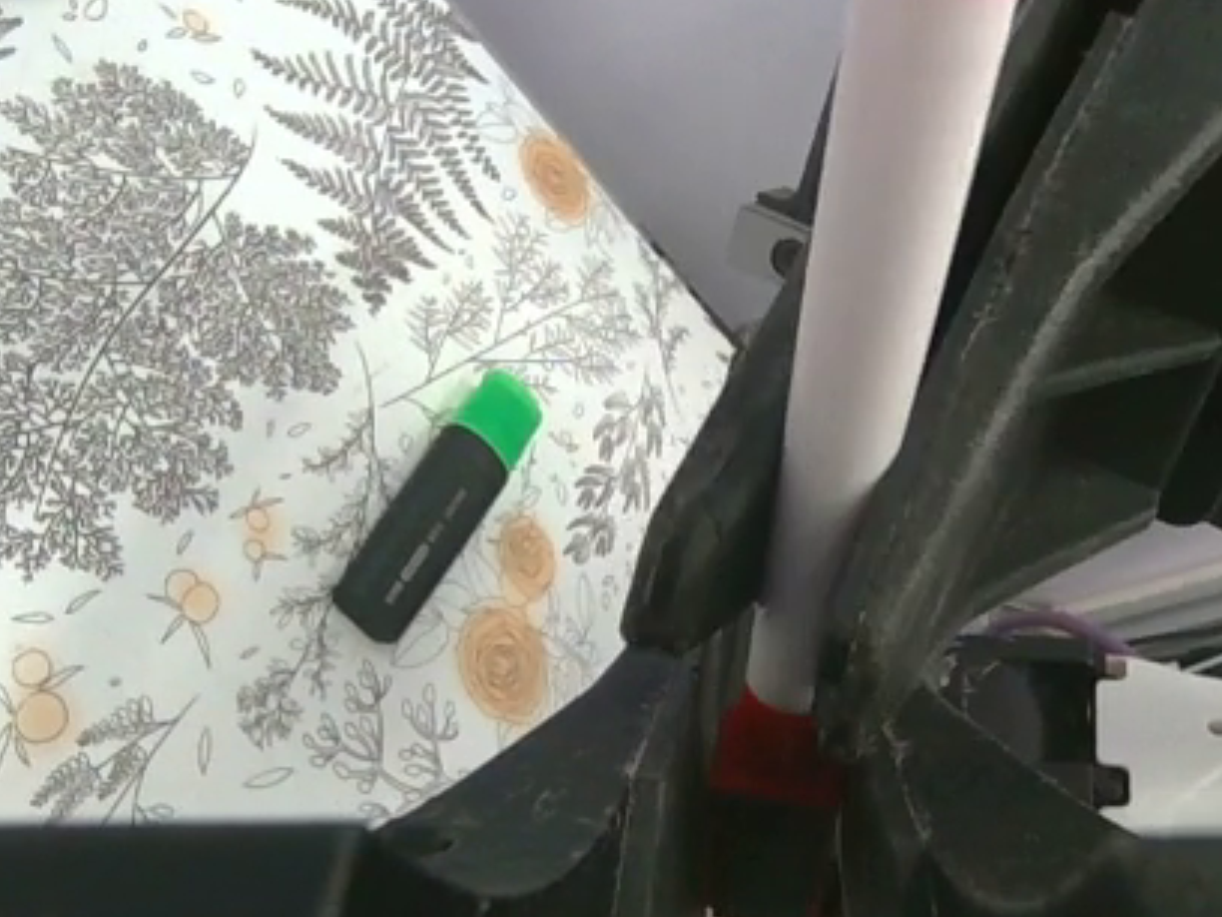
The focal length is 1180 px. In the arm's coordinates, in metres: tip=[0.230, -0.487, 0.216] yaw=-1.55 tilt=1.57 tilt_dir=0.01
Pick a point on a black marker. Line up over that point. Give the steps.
Black marker: at (456, 483)
Going straight down, the gripper lands at: (771, 623)
Offset right in the picture ≈ 0.070 m (measured in the arm's xy plane; from this camera angle, the point appears left of the landing spot)
Offset up in the picture ≈ 0.149 m
Picture right, in the arm's axes = (cos(yaw), sin(yaw)) = (cos(-1.55), sin(-1.55)) = (0.021, -1.000)
Picture up, in the arm's axes = (-sin(yaw), cos(yaw)) = (1.000, 0.021)
Move = offset right * picture right + offset up * picture up = 0.070 * (0.021, -1.000) + 0.149 * (1.000, 0.021) = (0.150, -0.067) m
Target = tip + move = (0.230, -0.487) + (0.150, -0.067) = (0.380, -0.554) m
Distance to move = sqrt(0.150^2 + (-0.067)^2) = 0.164 m
Lined up before moving (within 0.02 m)? 0.164 >= 0.02, so no
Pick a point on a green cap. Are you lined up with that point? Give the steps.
Green cap: at (501, 412)
Going straight down, the gripper lands at: (771, 623)
Offset right in the picture ≈ 0.079 m (measured in the arm's xy plane; from this camera angle, the point appears left of the landing spot)
Offset up in the picture ≈ 0.182 m
Picture right, in the arm's axes = (cos(yaw), sin(yaw)) = (cos(-1.55), sin(-1.55)) = (0.021, -1.000)
Picture up, in the arm's axes = (-sin(yaw), cos(yaw)) = (1.000, 0.021)
Move = offset right * picture right + offset up * picture up = 0.079 * (0.021, -1.000) + 0.182 * (1.000, 0.021) = (0.184, -0.075) m
Target = tip + move = (0.230, -0.487) + (0.184, -0.075) = (0.414, -0.562) m
Distance to move = sqrt(0.184^2 + (-0.075)^2) = 0.199 m
Lined up (within 0.02 m)? 0.199 >= 0.02, so no
